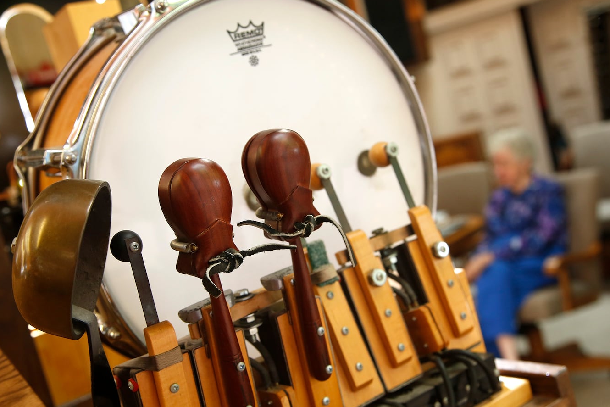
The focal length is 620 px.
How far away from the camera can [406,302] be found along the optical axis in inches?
32.7

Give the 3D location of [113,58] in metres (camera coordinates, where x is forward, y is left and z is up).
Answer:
(0.72, 0.22, 0.17)

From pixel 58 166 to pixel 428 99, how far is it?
22.5 feet

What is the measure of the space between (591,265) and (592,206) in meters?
0.28

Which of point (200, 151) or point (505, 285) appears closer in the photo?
point (200, 151)

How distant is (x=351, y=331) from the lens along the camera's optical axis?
74 centimetres

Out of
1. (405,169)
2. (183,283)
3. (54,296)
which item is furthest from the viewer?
(405,169)

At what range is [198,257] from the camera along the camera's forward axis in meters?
0.61

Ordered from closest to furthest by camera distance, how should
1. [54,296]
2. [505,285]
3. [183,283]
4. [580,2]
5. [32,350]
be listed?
[54,296]
[183,283]
[32,350]
[505,285]
[580,2]

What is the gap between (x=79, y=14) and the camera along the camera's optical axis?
1222 millimetres

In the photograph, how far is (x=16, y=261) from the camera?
1.87ft

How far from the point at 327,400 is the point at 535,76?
6575 mm

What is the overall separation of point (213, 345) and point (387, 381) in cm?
24

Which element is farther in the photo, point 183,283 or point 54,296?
point 183,283

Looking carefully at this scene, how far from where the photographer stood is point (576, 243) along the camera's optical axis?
290cm

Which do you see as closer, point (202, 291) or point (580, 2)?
point (202, 291)

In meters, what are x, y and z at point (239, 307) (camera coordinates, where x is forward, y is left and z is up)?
(0.71, 0.07, -0.12)

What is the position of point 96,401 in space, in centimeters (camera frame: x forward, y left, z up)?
(64, 21, -20)

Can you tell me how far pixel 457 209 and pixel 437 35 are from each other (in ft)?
11.5

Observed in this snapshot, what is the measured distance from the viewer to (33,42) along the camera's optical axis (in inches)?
57.0

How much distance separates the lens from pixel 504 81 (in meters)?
6.66

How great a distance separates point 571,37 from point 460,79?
1.20 m

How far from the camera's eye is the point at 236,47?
84 cm
